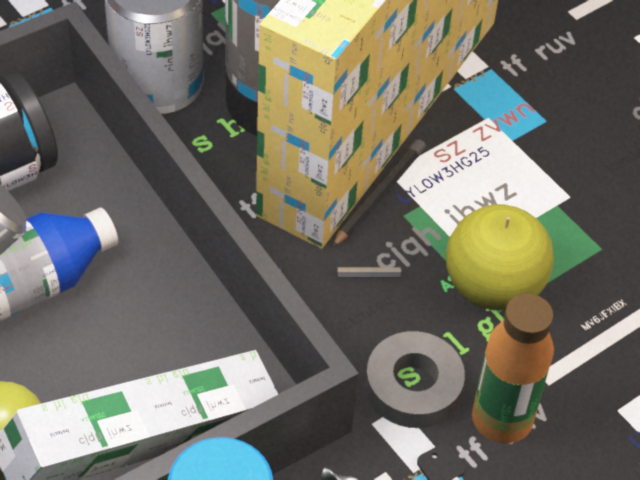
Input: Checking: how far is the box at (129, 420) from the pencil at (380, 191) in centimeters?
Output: 31.9 cm.
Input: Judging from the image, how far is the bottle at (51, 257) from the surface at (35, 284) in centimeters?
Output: 2.2 cm.
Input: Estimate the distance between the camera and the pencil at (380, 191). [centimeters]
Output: 123.1 cm.
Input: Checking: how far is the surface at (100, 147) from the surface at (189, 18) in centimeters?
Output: 12.8 cm.
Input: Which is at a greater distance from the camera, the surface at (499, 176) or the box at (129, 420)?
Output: The surface at (499, 176).
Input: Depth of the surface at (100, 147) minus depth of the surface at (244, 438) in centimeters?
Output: 22.8 cm.
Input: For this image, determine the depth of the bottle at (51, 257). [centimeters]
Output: 112.5 cm.
